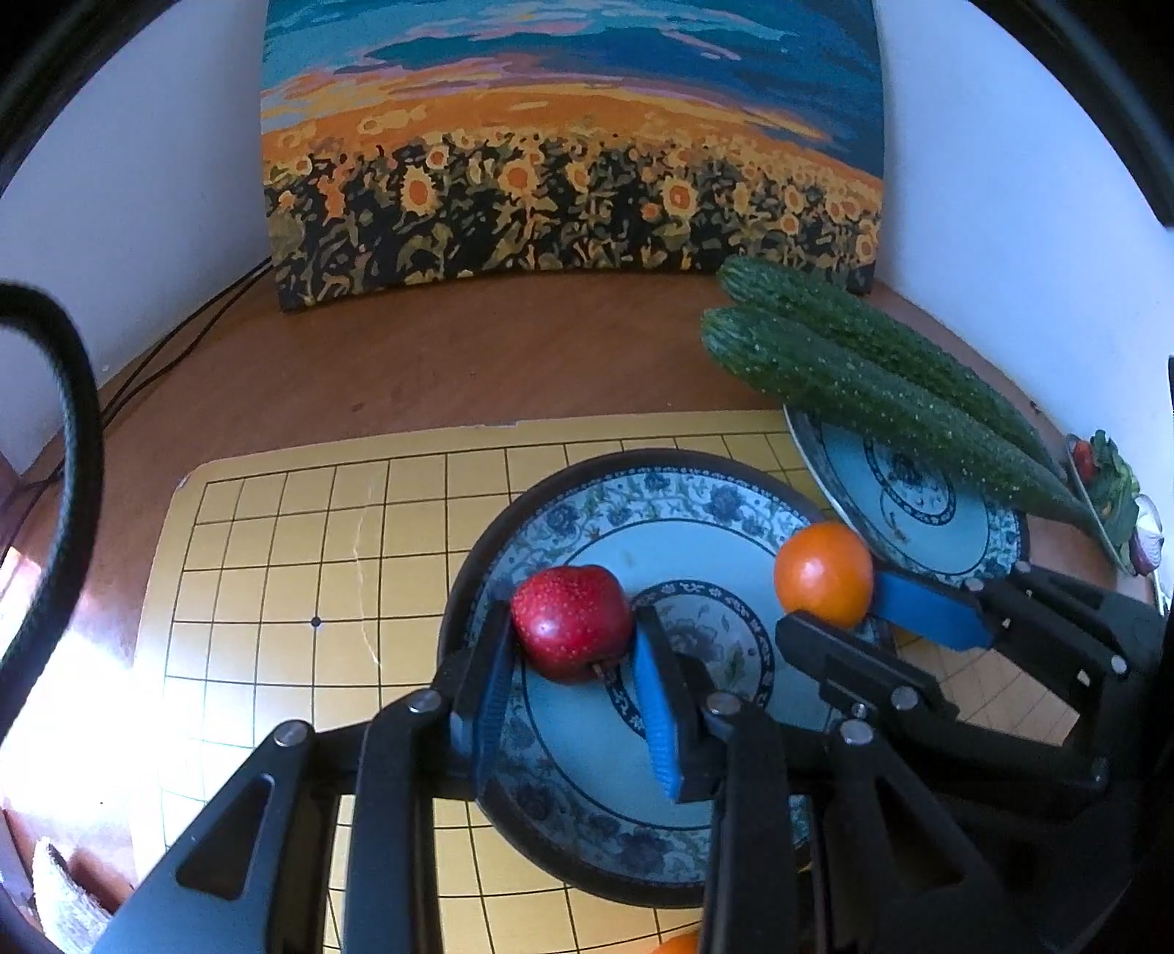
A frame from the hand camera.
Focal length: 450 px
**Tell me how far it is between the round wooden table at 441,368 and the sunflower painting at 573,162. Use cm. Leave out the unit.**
16.4

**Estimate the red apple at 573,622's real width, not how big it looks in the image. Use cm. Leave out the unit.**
3.0

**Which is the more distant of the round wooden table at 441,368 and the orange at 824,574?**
round wooden table

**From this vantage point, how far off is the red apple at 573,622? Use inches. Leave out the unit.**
4.1

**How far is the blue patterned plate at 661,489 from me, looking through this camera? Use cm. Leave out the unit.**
16.1

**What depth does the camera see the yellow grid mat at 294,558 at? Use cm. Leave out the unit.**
14.3

